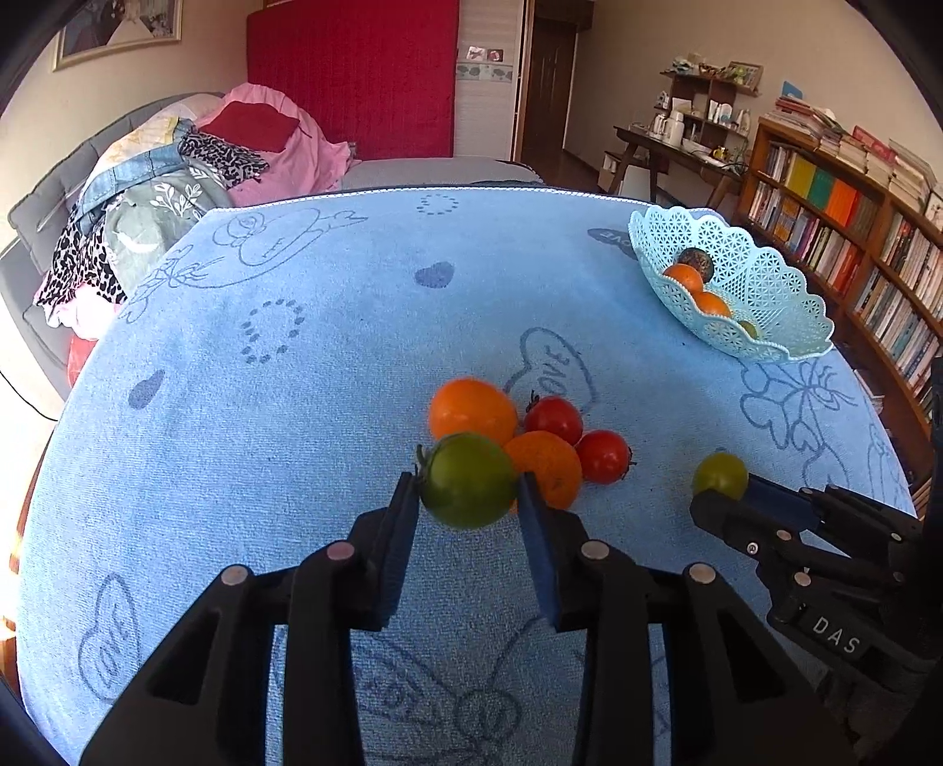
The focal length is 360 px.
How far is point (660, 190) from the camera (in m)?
2.244
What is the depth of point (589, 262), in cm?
31.2
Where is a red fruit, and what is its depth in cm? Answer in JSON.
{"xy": [548, 413], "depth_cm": 17.0}
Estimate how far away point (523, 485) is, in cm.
11.2
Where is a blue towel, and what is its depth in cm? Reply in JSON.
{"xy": [250, 405], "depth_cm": 18.4}
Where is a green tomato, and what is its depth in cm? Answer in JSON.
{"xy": [466, 477], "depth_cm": 11.3}
